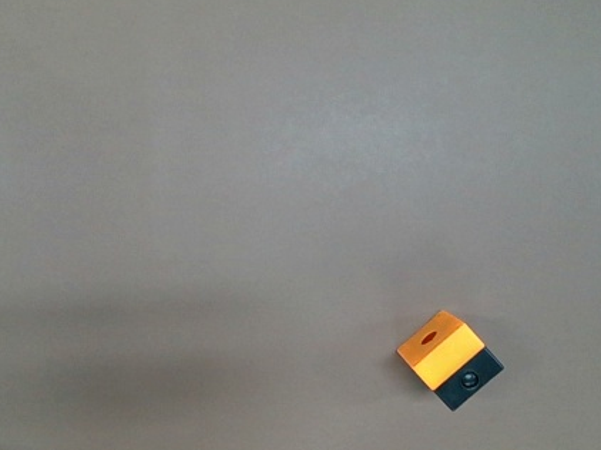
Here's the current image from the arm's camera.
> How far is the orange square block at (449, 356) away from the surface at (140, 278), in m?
0.351
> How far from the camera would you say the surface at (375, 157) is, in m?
0.637
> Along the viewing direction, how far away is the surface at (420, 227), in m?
0.643
